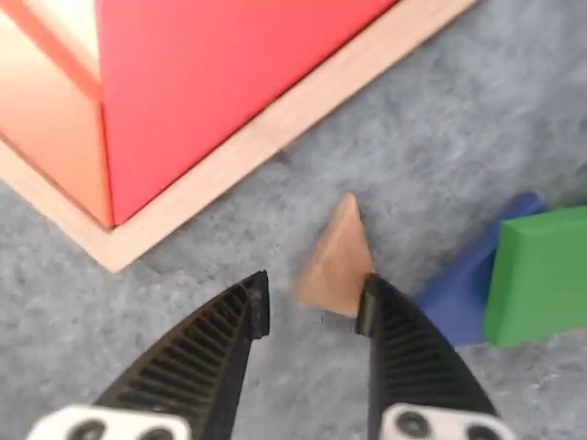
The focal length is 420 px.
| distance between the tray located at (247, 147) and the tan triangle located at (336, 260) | 42 millimeters |
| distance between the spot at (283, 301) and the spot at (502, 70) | 90 millimeters |
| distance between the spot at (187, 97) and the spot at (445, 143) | 67 millimeters |
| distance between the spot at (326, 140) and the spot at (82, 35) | 64 millimeters |
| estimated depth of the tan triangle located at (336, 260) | 120 millimeters |
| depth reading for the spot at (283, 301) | 136 millimeters |
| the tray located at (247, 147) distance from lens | 104 millimeters |
